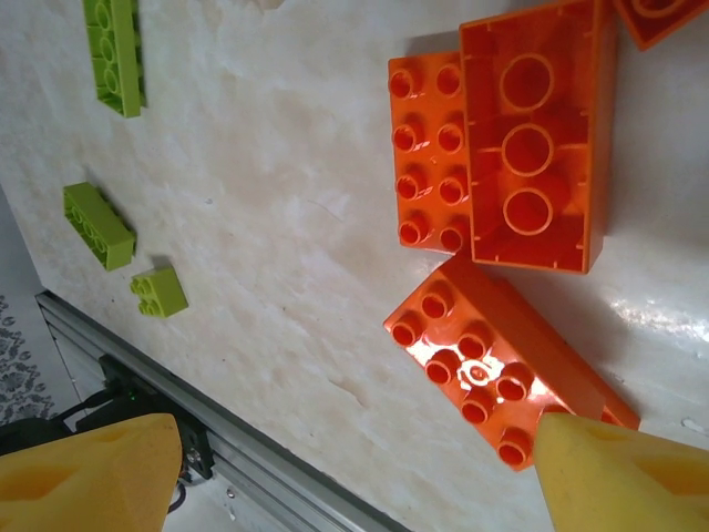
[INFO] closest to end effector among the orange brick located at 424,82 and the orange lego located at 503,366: The orange lego
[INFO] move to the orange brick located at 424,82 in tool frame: 2.1 cm right, 6.7 cm up, 7.4 cm forward
